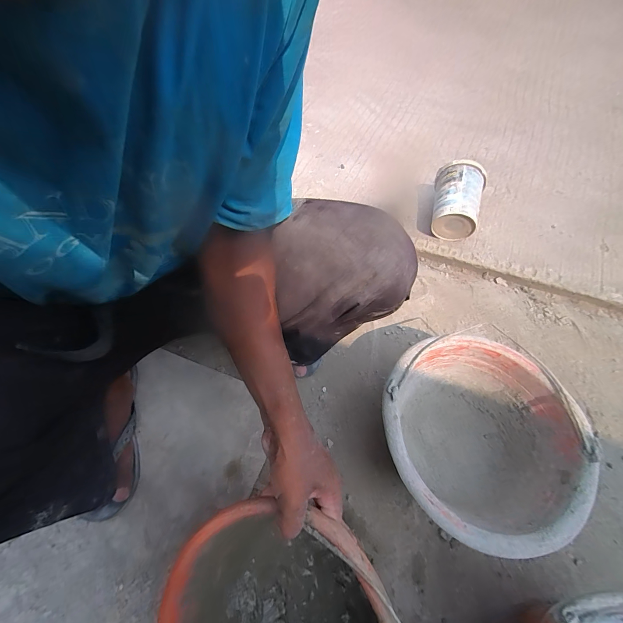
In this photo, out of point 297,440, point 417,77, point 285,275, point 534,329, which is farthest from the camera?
point 417,77

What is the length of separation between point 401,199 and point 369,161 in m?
0.176

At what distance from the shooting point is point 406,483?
13.98 inches

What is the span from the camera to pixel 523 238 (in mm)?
751

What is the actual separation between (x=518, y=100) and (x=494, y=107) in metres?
0.089

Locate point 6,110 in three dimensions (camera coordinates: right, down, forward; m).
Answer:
(-0.139, -0.092, 0.138)

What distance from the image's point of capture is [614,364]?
1.967 ft

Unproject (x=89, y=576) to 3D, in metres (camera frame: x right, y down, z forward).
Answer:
(-0.313, 0.374, 0.427)

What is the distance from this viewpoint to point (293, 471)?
0.935ft

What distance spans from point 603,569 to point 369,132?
44.35 inches

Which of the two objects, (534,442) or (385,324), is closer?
(534,442)

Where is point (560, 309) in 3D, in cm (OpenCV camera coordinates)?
(54.6, -0.3, 66.4)

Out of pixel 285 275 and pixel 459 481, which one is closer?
pixel 285 275

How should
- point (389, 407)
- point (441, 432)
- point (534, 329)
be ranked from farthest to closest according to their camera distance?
point (534, 329) > point (441, 432) > point (389, 407)

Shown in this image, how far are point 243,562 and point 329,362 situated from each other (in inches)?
13.25

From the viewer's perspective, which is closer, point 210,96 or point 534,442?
point 210,96

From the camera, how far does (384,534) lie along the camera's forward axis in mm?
460

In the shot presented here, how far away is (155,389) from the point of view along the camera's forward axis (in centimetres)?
57.2

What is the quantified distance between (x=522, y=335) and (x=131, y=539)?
0.778 meters

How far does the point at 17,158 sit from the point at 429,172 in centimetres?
93.8

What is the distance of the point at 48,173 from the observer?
16.8cm

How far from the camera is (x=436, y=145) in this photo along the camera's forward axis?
37.24 inches

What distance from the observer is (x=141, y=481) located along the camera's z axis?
492mm
